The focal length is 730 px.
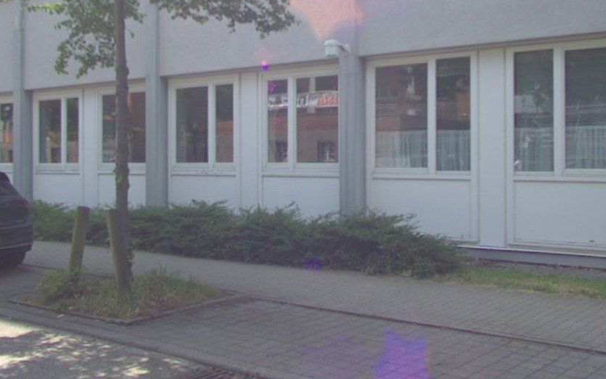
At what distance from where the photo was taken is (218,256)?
10.7 m

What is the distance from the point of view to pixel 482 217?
10845mm

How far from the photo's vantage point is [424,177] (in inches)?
446

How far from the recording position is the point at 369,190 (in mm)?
11911

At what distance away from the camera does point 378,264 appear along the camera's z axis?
9286mm

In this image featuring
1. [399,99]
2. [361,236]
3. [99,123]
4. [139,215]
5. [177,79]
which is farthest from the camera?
[99,123]

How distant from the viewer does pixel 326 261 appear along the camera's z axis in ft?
32.1

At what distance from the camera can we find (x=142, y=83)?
49.1 ft

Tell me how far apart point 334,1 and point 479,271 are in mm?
5021

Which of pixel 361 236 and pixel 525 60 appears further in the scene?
pixel 525 60

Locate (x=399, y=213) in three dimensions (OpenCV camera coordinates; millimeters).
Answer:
(1516, 362, 11609)

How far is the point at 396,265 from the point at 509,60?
3.50 meters

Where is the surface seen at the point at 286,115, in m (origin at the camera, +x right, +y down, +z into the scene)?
(-0.29, -1.25, 12.70)

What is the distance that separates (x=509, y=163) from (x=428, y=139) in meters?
1.30

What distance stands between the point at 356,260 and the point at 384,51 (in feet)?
11.6

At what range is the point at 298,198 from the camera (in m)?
12.7

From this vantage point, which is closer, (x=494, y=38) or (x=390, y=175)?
(x=494, y=38)

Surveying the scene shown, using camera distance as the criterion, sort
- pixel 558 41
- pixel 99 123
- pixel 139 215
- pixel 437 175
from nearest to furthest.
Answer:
pixel 558 41, pixel 437 175, pixel 139 215, pixel 99 123

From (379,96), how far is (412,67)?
2.92 ft

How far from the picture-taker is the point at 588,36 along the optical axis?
32.6 feet

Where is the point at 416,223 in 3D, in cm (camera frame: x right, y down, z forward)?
(175, 50, 1143)

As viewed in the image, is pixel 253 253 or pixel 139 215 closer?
pixel 253 253

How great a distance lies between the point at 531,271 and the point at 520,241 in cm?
96
